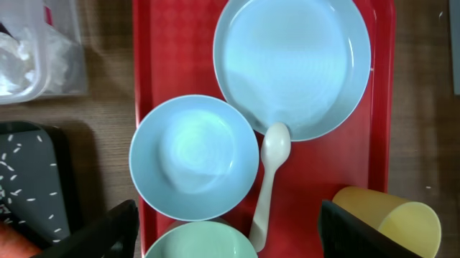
Sorting the image centre and the red tray at x=334, y=161 by x descending, which comes first, the centre or the object?
The object
Would the horizontal pixel coordinate of the centre be larger than that of the red tray at x=334, y=161?
No
